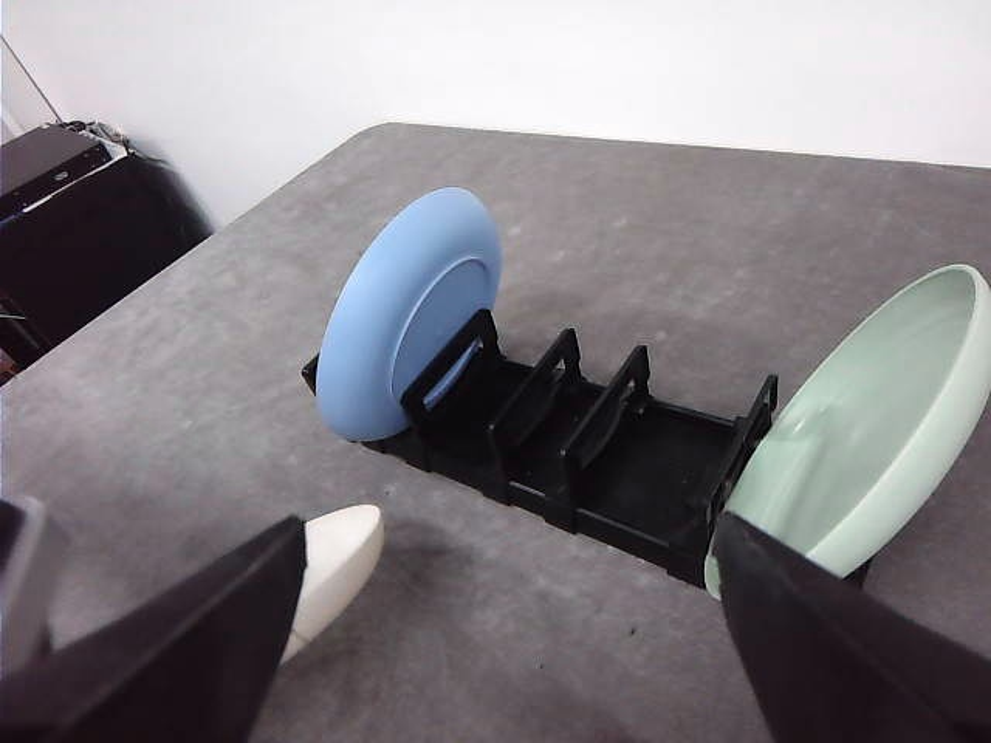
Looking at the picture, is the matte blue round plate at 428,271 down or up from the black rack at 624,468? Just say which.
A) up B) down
A)
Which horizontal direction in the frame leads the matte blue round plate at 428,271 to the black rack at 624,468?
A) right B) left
A)
